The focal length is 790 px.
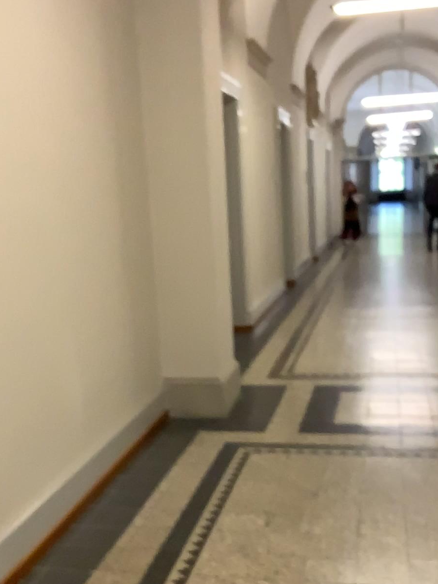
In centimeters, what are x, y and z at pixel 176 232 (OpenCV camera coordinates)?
(-26, -37, 500)

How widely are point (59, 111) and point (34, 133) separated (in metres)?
0.33

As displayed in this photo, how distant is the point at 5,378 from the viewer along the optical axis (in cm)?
305

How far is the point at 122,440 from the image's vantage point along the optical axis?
169 inches

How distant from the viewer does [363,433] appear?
179 inches

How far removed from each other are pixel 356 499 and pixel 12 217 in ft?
6.47

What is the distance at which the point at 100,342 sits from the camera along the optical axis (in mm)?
4111

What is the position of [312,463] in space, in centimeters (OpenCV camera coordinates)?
(50, 91, 413)

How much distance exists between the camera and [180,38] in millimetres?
4847

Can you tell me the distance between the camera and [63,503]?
347 cm

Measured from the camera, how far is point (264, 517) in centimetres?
345

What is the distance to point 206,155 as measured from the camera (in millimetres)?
4997

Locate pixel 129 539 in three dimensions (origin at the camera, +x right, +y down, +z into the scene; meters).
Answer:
(-0.38, 1.05, 3.27)

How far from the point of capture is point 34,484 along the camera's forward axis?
10.7 ft
